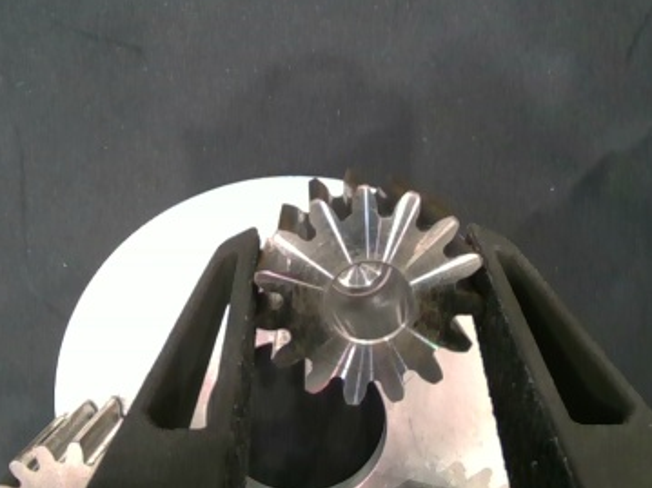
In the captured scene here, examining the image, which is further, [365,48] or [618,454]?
[365,48]

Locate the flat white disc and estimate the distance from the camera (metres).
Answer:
(126,320), 0.158 metres

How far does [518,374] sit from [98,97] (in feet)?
0.417

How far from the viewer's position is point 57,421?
0.149m

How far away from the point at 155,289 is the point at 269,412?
0.161 ft

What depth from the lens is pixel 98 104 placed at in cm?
15.7

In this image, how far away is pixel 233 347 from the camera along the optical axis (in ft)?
0.287

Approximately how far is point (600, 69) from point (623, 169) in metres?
0.026

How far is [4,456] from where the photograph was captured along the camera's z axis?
0.174 m

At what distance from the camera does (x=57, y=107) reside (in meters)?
0.158

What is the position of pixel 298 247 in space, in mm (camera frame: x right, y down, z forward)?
(-5, 1, 103)

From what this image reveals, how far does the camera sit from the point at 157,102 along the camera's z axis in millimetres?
157

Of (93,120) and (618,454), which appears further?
(93,120)

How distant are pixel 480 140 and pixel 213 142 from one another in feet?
0.231

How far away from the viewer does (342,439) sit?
17.0 centimetres

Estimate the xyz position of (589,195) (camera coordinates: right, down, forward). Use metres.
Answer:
(0.069, -0.013, 0.158)

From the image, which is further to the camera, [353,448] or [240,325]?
[353,448]

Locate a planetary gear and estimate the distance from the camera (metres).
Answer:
(367,298), 0.105 metres

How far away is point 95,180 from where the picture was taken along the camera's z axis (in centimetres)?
16.0
